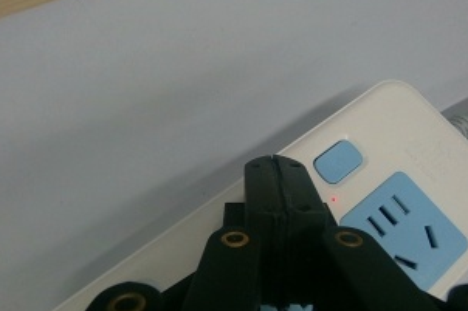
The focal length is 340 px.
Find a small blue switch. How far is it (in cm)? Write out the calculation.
Location: (338, 161)
Endpoints: (328, 149), (347, 173)
Apparent size = sqrt((347 - 328)**2 + (173 - 149)**2) = 31 px
Real size ~ 1.1 cm
Distance = focal length * real size / apparent size = 340 * 1.1 / 31 = 12.1 cm
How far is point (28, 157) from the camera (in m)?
0.142
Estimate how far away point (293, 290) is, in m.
0.081
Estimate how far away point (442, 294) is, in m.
0.107
